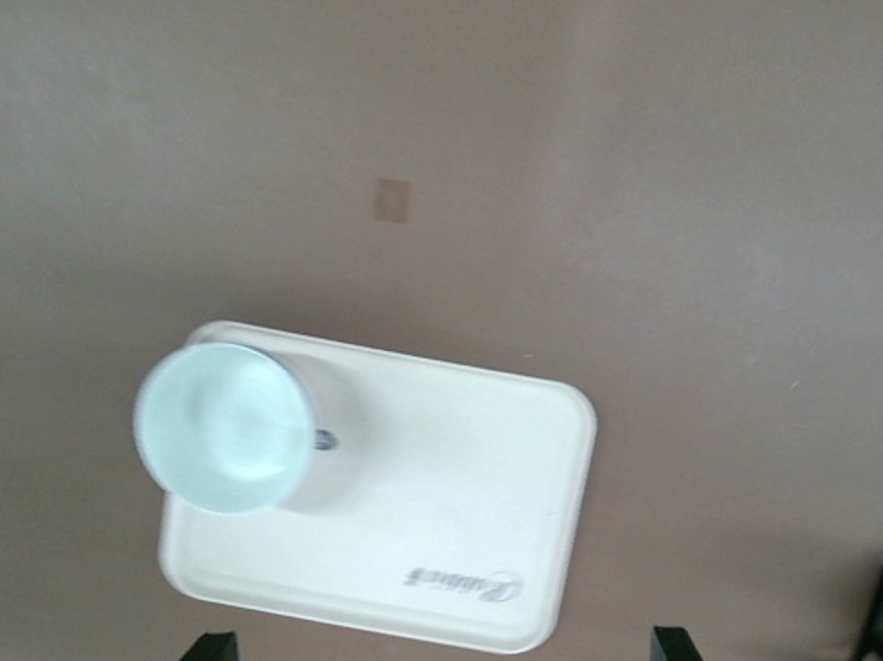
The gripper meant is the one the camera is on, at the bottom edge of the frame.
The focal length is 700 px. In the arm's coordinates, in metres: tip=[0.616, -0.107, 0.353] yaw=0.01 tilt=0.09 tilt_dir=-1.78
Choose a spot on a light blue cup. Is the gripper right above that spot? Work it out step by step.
Light blue cup: at (222, 416)
Where the gripper would land: (488, 378)
Gap right in the picture ≈ -0.194 m
Gap up in the picture ≈ -0.021 m
Picture right, in the arm's axes = (cos(yaw), sin(yaw)) = (cos(0.01), sin(0.01)) = (1.000, 0.010)
Picture up, in the arm's axes = (-sin(yaw), cos(yaw)) = (-0.010, 1.000)
Move = gap right × picture right + gap up × picture up = -0.194 × (1.000, 0.010) + (-0.021) × (-0.010, 1.000) = (-0.194, -0.023) m
Goal = tip + move = (0.616, -0.107) + (-0.194, -0.023) = (0.422, -0.130) m
Length of the move = √((-0.194)² + (-0.023)²) = 0.195 m
Lined up (within 0.02 m)? 0.195 ≥ 0.02, so no
